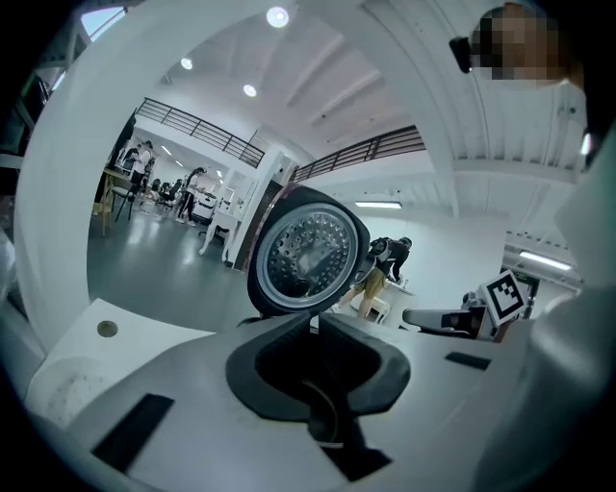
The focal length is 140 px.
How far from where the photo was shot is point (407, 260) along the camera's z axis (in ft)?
8.550

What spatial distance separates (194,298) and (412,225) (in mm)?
3800

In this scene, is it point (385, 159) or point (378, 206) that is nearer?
point (385, 159)

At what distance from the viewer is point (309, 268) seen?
300 mm

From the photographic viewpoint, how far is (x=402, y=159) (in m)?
1.926

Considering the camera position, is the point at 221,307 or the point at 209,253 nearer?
the point at 221,307

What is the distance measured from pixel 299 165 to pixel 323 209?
638.4 centimetres

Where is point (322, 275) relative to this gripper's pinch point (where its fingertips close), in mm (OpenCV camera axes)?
(18, 19, 213)

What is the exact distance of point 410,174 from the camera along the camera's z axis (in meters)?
1.799

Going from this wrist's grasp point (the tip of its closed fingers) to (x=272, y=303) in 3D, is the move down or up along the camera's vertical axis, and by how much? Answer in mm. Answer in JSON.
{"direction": "down", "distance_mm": 64}

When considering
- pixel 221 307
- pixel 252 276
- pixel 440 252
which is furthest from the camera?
pixel 440 252

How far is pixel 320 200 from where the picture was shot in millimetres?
248

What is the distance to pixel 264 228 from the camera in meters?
0.217

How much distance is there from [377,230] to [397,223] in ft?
1.655

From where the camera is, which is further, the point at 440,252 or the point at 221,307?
the point at 440,252

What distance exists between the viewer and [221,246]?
2.802m

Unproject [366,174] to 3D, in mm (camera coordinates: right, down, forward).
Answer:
(1055, -1343, 2553)

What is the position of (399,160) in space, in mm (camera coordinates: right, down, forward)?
(1444, -1357, 1970)

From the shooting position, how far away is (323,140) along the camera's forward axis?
5.477 meters

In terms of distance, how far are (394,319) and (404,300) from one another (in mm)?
386

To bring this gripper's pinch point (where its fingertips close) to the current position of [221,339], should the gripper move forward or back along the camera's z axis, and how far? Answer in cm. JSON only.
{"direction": "back", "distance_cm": 5.0}

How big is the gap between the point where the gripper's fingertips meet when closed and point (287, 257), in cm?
16.6

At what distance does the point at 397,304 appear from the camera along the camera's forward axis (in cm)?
223.1

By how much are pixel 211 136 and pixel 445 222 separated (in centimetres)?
725.3

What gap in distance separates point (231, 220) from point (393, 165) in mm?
2833

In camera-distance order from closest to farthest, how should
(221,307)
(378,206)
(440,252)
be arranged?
(221,307), (440,252), (378,206)

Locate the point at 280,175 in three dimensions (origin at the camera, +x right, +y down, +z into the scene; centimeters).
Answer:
(-128.2, -283.3, 560.6)
